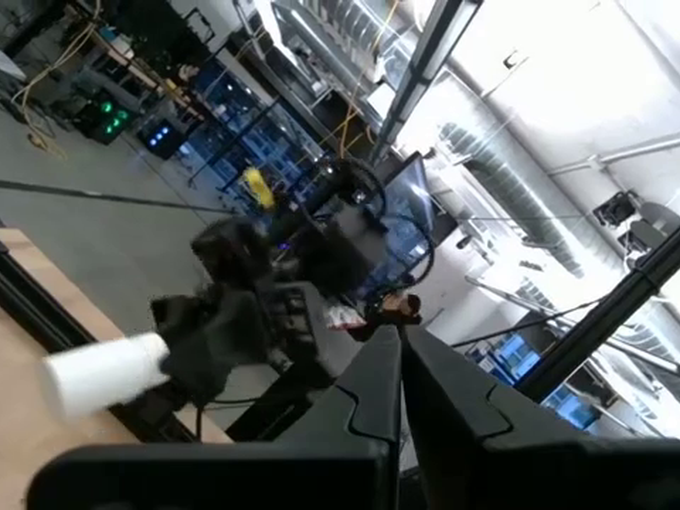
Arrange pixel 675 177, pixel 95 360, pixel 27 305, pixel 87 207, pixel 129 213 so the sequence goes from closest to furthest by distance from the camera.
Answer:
1. pixel 95 360
2. pixel 27 305
3. pixel 675 177
4. pixel 87 207
5. pixel 129 213

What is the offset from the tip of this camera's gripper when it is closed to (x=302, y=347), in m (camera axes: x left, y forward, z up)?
(0.043, 0.254, -0.053)

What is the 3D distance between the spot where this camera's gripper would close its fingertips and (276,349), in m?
0.271

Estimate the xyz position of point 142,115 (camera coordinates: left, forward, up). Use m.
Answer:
(1.987, 4.680, 1.405)

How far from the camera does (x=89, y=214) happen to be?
129.27 inches

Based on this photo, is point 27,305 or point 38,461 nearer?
point 38,461

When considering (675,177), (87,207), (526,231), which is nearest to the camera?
(675,177)

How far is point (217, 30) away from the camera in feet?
15.892

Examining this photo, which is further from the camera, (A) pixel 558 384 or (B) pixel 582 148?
(B) pixel 582 148

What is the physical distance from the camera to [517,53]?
310.8 centimetres

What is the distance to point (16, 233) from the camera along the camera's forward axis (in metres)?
0.781

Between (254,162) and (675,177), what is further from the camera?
(254,162)

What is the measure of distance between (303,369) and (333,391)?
115.6 cm

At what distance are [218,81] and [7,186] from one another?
8.758 feet

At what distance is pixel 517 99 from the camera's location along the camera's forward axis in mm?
3533

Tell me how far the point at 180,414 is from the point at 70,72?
4.458 metres

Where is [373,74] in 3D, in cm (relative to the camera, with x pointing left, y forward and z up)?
(-33.0, 449.6, 176.9)

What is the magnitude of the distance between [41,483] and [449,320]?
192.31 inches

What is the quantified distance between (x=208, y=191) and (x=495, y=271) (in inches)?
122.54

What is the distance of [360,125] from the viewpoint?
4764 mm

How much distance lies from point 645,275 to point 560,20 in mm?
2528

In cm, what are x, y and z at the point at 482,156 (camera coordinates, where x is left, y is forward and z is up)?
(-128.7, 409.9, 88.7)

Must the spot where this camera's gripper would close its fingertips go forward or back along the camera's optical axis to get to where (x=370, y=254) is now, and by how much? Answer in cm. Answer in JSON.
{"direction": "forward", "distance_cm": 30.8}

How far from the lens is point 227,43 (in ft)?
15.918

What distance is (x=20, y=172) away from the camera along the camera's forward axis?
116.27 inches

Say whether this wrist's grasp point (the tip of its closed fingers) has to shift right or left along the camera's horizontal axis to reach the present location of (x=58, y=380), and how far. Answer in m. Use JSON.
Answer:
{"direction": "left", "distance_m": 0.178}

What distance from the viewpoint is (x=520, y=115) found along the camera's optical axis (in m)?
3.667
